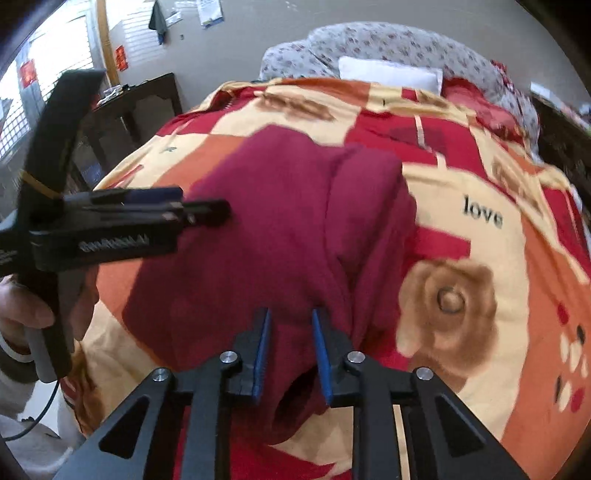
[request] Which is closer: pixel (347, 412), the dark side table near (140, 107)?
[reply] Pixel (347, 412).
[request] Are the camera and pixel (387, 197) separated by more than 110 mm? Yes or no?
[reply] Yes.
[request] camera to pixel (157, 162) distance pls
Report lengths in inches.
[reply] 13.4 in.
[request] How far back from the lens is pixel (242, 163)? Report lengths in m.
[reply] 0.183 m.
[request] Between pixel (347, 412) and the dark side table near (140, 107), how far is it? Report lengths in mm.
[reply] 2447 mm.
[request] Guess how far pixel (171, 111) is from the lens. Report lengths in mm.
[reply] 1413 mm.
